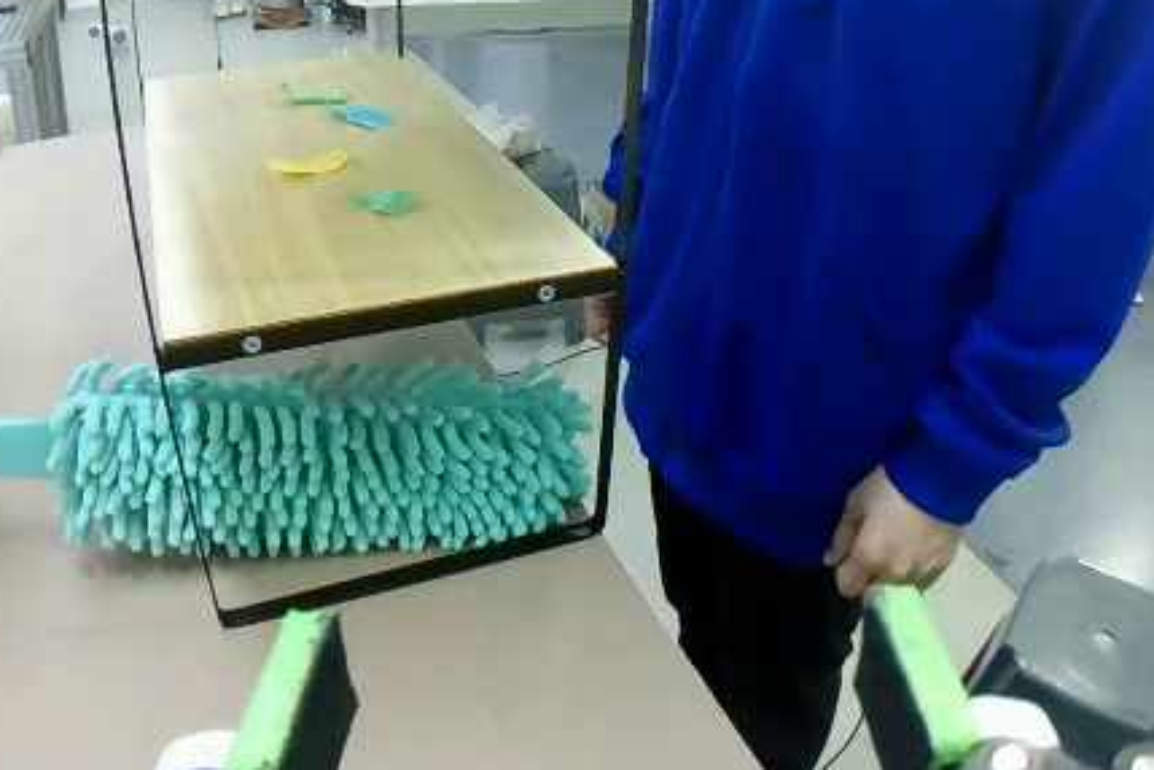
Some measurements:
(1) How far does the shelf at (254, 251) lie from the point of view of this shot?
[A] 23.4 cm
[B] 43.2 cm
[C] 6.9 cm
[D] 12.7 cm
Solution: [B] 43.2 cm
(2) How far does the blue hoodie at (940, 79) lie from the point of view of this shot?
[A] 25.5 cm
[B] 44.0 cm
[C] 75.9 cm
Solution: [B] 44.0 cm
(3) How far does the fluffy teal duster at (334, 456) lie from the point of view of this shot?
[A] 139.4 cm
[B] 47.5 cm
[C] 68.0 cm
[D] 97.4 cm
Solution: [B] 47.5 cm
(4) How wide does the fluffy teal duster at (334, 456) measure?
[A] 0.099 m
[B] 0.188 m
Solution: [A] 0.099 m
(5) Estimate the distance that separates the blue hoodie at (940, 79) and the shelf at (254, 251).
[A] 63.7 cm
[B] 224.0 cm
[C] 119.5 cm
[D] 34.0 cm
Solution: [D] 34.0 cm
